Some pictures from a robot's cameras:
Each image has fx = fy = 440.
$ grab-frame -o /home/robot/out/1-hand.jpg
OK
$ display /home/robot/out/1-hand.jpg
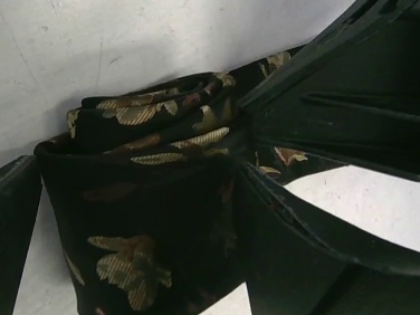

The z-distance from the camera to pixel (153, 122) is 14.0 cm.
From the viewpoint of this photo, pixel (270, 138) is 19.1 cm away.
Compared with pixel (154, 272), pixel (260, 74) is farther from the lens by 9.0 cm.
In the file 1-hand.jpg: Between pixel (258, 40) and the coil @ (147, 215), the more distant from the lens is pixel (258, 40).
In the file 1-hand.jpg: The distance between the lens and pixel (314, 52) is 17.2 cm.
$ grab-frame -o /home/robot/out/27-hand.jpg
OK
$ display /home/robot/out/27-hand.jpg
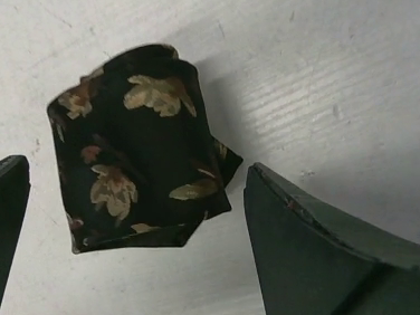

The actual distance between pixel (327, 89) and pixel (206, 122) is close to 6.2 cm.
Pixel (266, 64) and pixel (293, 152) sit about 4.5 cm from each other.
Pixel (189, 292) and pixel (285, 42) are 13.8 cm apart.
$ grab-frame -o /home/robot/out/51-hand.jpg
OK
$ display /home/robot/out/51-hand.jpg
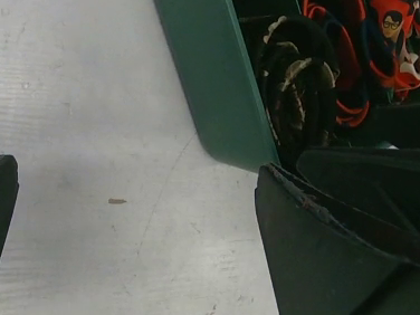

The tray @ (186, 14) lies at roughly 25.2 cm from the camera.
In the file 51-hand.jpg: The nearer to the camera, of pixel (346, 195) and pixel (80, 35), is pixel (346, 195).
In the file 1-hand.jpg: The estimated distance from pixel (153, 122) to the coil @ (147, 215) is 2.9 cm.
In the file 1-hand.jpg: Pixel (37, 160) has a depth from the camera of 13.9 cm.
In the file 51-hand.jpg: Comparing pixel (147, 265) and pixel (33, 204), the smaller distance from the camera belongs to pixel (33, 204).
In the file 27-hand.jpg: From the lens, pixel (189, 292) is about 23.9 cm away.
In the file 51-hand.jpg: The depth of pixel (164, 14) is 27.8 cm.
